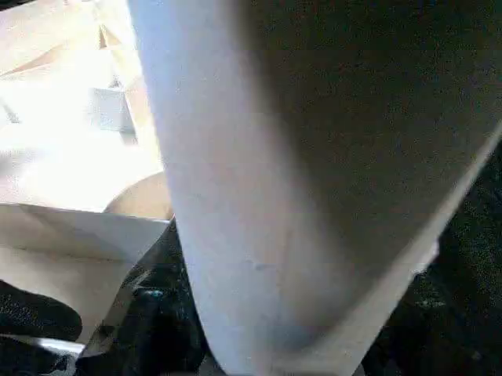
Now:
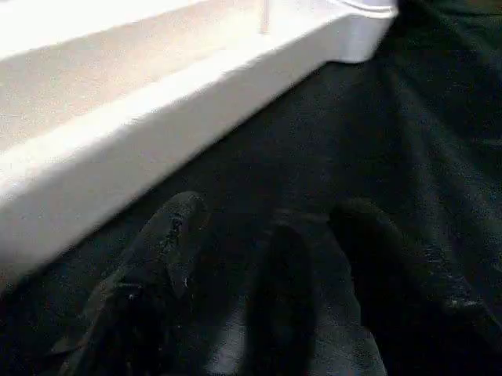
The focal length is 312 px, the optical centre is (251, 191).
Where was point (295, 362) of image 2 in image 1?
out of view
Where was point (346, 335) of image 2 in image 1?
out of view
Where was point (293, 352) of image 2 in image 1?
out of view
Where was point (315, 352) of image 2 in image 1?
out of view
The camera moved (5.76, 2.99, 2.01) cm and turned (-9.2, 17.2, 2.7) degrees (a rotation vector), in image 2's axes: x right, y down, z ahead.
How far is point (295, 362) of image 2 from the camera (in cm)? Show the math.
Same point in image 1: out of view, so can't triangulate
Depth ≈ 12.2 cm
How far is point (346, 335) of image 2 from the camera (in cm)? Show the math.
Same point in image 1: out of view, so can't triangulate
Depth ≈ 12.9 cm
